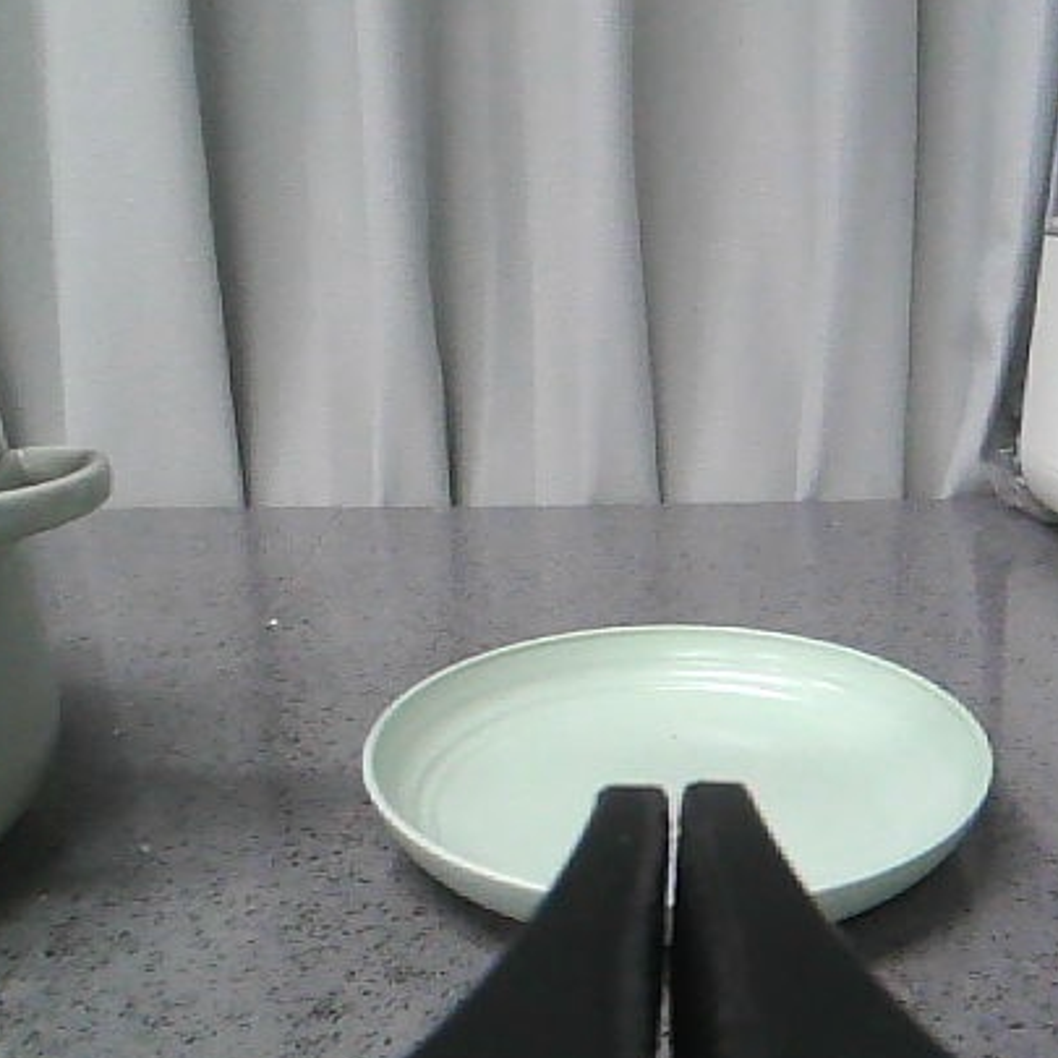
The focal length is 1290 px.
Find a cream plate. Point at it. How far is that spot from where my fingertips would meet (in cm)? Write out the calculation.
Where the fingertips would meet: pixel (676, 880), depth ≈ 12.0 cm
Cream plate: pixel (860, 758), depth ≈ 42.5 cm
Ahead = object depth − fingertip depth = 42.5 − 12.0 = 30.5 cm
Right of the fingertips ≈ 6.1 cm
Down from the fingertips ≈ 3.6 cm
Total distance = √(ahead² + right² + down²) = √(30.5² + 6.1² + 3.6²) = 31.3 cm
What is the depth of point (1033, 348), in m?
0.716
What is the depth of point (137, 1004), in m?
0.326
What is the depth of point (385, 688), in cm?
51.5
